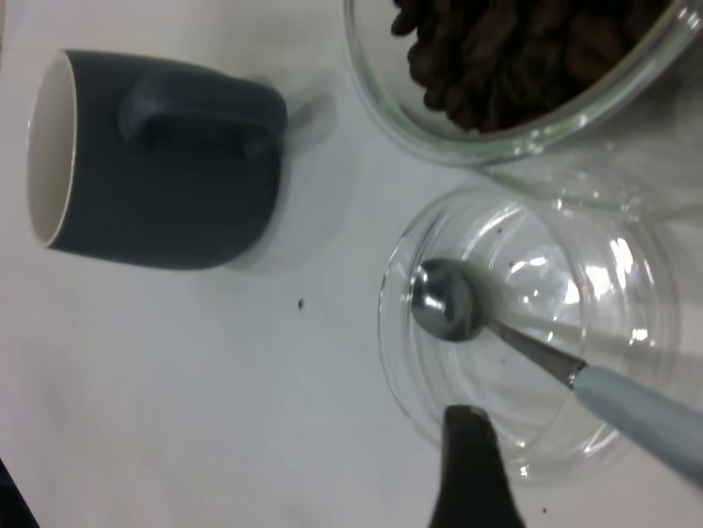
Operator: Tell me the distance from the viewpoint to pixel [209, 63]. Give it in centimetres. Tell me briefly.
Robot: Looks like 35.5 cm.
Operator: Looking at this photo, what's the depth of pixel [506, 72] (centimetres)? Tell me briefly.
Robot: 11.6 cm.
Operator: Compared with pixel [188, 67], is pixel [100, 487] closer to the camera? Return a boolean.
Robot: false
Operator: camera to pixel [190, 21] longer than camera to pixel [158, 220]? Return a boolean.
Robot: true
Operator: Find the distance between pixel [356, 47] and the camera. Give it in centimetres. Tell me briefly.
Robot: About 25.5 cm from the camera.
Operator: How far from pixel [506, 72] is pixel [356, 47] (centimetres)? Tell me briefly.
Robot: Approximately 15.0 cm.
